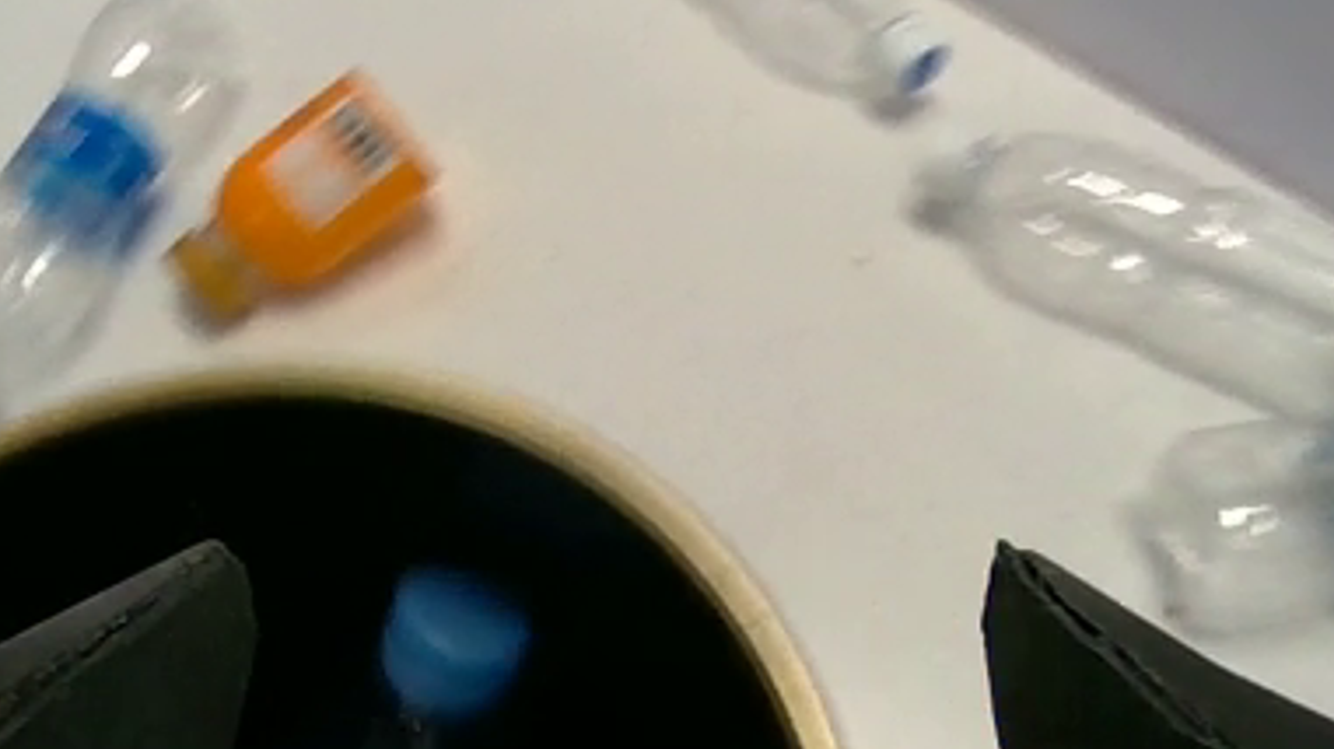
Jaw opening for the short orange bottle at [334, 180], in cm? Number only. 6.4
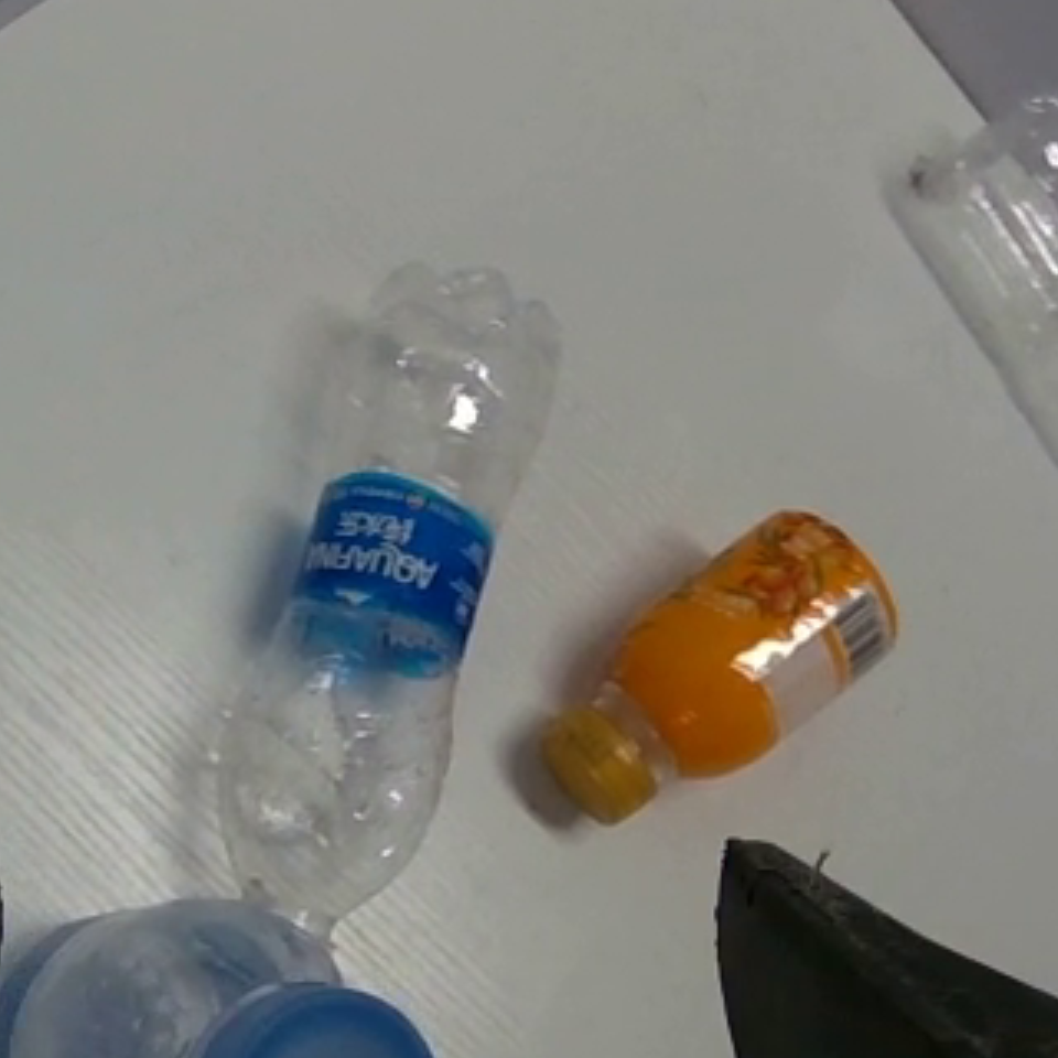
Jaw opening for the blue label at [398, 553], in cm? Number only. 5.3
